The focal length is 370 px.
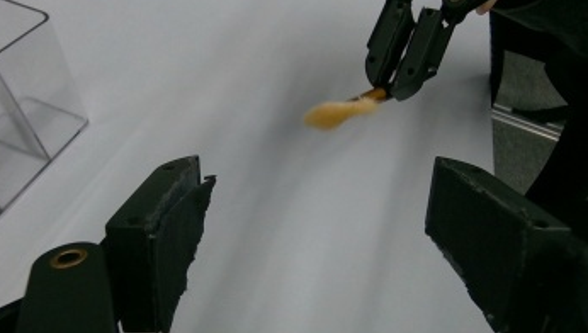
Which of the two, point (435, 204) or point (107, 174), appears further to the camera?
point (107, 174)

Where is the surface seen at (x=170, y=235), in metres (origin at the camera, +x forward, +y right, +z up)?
(0.076, -0.026, -0.014)

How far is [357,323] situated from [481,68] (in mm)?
300

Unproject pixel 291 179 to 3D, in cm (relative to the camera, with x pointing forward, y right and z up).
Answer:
(26.5, -0.2, -0.9)

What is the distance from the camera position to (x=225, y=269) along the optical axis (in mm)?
220

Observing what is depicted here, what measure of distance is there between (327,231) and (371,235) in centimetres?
3.0

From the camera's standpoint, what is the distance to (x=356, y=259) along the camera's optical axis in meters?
0.24

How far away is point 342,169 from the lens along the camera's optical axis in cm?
27.8

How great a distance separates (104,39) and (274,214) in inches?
8.80

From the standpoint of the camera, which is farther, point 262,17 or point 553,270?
point 262,17

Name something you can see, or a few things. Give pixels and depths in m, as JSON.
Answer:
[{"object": "brush", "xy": [340, 111], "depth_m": 0.137}]

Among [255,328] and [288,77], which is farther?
[288,77]

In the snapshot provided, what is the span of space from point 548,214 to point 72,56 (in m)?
0.34

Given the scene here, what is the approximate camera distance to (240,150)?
272 mm

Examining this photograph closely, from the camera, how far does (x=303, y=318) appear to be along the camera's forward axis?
0.21 meters

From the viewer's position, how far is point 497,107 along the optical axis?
1.30m

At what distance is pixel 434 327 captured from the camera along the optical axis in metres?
0.22

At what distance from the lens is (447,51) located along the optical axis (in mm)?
391
